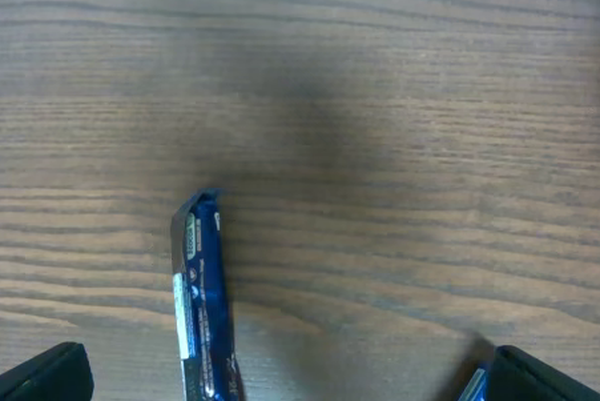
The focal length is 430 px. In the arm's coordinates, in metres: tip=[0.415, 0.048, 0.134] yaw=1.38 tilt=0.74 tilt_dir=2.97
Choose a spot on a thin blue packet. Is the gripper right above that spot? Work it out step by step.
Thin blue packet: pixel (202, 309)
Where the gripper would land: (286, 353)
Error right in the image ≈ -0.041 m
Error up in the image ≈ 0.022 m
Image right, in the arm's axes = (cos(yaw), sin(yaw)) = (cos(1.38), sin(1.38)) = (0.190, 0.982)
Image up, in the arm's axes = (-sin(yaw), cos(yaw)) = (-0.982, 0.190)
Move = error right · image right + error up · image up = -0.041 · (0.190, 0.982) + 0.022 · (-0.982, 0.190) = (-0.029, -0.036) m
New position = tip + move = (0.415, 0.048) + (-0.029, -0.036) = (0.386, 0.012) m
Distance to move = √((-0.029)² + (-0.036)²) = 0.046 m
Lined up (within 0.02 m)? 0.046 ≥ 0.02, so no
